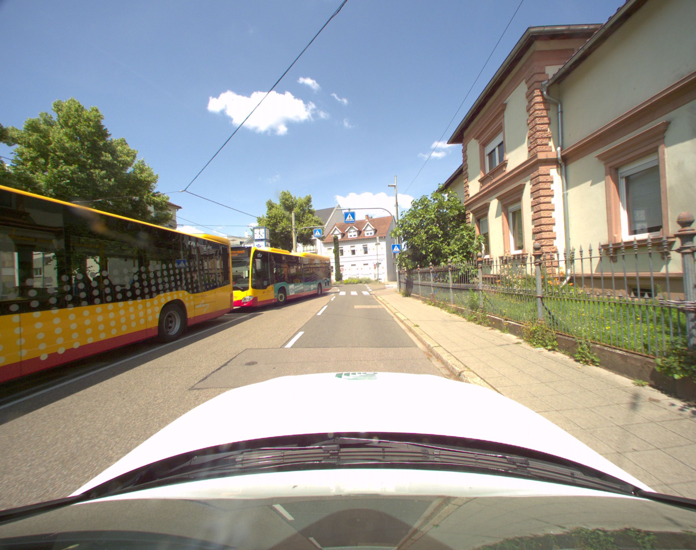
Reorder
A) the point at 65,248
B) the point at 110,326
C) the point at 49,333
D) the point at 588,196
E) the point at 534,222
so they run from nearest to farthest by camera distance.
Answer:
the point at 49,333
the point at 110,326
the point at 65,248
the point at 588,196
the point at 534,222

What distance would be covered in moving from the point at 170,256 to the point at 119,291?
382cm

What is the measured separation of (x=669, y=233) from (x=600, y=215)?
647cm

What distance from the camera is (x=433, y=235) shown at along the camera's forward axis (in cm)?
1320

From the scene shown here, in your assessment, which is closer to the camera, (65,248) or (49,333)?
(49,333)

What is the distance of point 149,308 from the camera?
574cm

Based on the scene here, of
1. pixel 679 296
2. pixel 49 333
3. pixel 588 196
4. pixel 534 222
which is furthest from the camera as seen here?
pixel 534 222

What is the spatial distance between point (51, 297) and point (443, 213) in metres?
13.2

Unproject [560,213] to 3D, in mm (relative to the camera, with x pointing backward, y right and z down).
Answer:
(-8708, 6943, -1961)

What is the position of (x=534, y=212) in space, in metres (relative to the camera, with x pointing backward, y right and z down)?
(-9.07, 6.31, -2.09)

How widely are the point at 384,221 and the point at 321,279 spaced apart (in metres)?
35.7

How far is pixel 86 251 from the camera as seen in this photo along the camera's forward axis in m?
6.77

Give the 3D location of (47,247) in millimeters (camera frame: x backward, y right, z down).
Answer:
(-5863, -6868, -582)

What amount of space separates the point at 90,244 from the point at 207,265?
2.92 m

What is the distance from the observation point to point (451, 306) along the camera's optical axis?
8.39 metres

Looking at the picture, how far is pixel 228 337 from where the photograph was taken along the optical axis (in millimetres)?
6562

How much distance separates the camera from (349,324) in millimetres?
7812

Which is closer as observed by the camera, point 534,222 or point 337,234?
point 534,222

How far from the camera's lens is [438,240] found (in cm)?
1273

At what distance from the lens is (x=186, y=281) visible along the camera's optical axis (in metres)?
7.97

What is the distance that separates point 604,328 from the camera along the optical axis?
438cm

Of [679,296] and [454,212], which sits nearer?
[679,296]

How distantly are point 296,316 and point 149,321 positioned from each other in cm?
469
